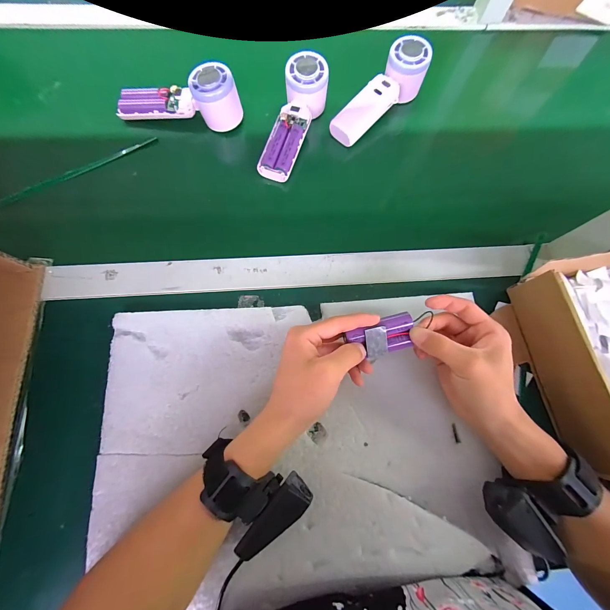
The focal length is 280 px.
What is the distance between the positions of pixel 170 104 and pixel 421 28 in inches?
16.70

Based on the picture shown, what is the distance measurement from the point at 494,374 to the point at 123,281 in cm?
39.4

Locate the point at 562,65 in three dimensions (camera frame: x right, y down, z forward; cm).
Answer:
(49.2, -45.8, 53.8)

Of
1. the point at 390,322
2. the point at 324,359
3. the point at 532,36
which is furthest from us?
the point at 532,36

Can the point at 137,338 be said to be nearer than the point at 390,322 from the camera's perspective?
No

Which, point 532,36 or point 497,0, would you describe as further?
point 532,36

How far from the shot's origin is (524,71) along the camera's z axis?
0.555 metres

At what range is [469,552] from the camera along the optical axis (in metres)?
0.249

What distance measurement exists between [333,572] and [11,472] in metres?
0.319

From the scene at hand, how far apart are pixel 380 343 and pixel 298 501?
15.2 cm

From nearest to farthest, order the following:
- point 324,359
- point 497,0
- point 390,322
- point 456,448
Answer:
point 324,359 < point 390,322 < point 456,448 < point 497,0

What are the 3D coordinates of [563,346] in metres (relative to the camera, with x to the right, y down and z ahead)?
(0.253, 0.040, 0.275)

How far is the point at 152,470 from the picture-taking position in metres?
0.265

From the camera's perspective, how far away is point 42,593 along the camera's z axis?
0.252 m

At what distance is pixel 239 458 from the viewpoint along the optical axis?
224mm

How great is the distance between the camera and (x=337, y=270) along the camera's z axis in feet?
1.126

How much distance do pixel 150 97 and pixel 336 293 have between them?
35.8 centimetres

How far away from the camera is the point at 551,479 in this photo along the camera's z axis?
23.5 centimetres

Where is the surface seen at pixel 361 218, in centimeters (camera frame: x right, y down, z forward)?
(9.9, -15.1, 49.1)

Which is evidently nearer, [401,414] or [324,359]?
[324,359]

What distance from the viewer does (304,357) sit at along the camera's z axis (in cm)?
23.8

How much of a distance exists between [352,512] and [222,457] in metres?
0.129

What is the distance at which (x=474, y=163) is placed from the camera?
45.4 cm
